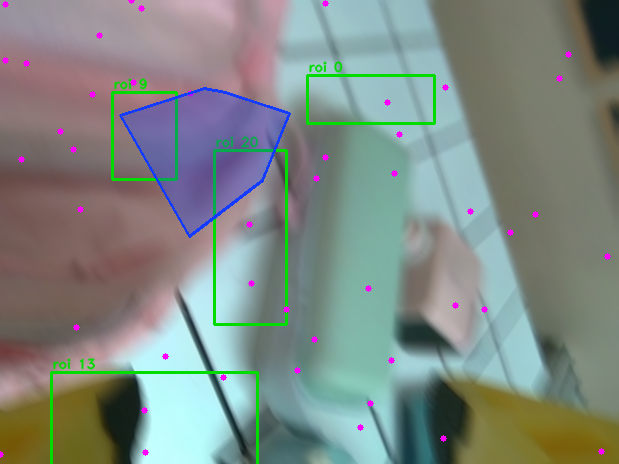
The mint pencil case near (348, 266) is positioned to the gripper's right.
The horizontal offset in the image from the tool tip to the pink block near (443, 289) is 10.4 cm to the right.
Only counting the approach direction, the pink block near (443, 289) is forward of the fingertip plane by 17.2 cm.
